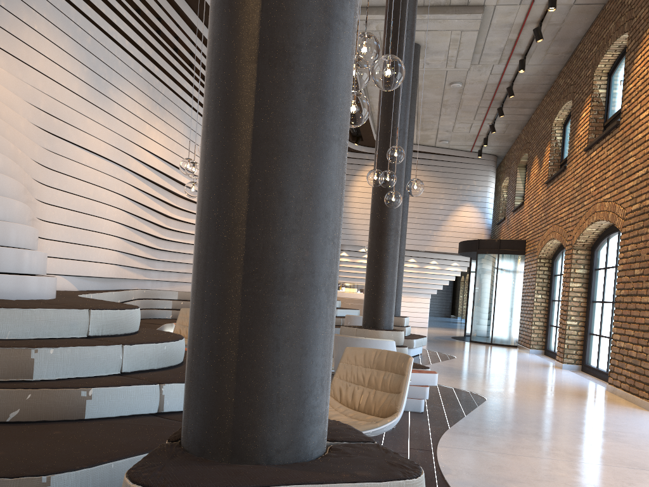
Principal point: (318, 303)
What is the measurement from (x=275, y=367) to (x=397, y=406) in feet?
6.88

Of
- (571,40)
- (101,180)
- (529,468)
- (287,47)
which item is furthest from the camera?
(571,40)

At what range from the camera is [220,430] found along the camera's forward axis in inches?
50.7

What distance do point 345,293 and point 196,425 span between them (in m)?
18.6

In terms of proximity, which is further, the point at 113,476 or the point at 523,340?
the point at 523,340

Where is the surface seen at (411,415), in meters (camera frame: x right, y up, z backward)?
(0.89, -1.06, -5.32)

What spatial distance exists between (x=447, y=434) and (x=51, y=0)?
5.64 metres

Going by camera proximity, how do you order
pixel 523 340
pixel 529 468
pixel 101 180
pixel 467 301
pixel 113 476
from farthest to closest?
pixel 467 301, pixel 523 340, pixel 101 180, pixel 529 468, pixel 113 476

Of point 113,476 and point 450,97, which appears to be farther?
point 450,97

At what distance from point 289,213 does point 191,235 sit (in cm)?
942

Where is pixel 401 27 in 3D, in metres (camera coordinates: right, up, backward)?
(0.97, 3.20, -6.47)

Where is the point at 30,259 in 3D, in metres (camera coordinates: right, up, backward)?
(-2.03, 0.32, -3.94)

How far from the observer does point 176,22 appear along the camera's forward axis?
28.1 feet

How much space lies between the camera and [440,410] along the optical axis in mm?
5630

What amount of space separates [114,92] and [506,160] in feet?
49.4

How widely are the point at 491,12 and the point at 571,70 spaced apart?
2479 millimetres

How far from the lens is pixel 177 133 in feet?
28.4

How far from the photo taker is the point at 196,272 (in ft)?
4.45

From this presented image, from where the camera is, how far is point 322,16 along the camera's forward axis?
1.28m

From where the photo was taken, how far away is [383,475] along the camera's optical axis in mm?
1260

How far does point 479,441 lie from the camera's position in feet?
14.7

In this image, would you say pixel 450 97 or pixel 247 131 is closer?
pixel 247 131

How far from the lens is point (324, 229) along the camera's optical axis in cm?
133
